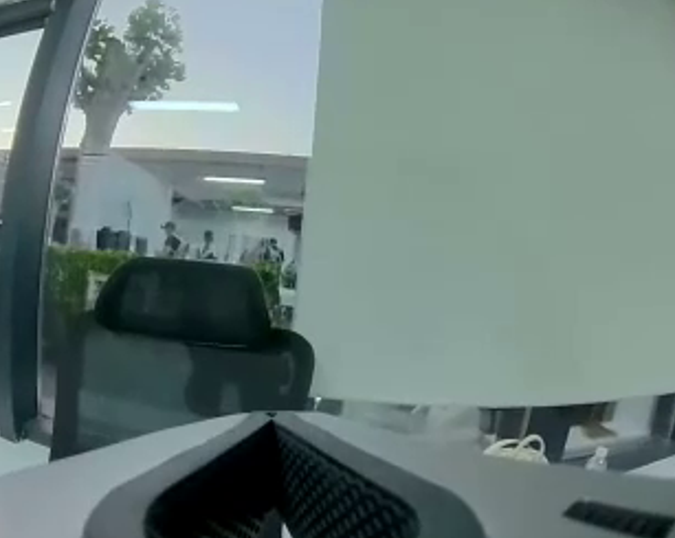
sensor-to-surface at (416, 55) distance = 32.1 in
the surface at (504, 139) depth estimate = 33.0 in
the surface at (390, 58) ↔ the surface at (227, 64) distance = 18.2 in
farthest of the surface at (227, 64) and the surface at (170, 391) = the surface at (227, 64)
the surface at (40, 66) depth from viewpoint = 27.5 in
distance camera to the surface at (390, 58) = 31.7 in
